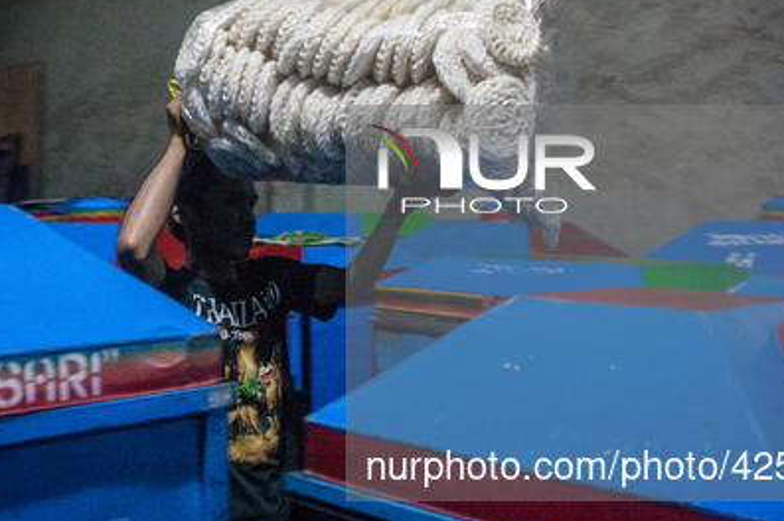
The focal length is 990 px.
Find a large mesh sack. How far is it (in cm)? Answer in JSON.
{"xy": [364, 70], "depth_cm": 195.1}
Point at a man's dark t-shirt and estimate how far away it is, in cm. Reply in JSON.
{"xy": [255, 373], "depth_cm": 244.6}
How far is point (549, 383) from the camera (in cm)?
173.9
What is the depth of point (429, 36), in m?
1.879
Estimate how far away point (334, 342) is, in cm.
317.5
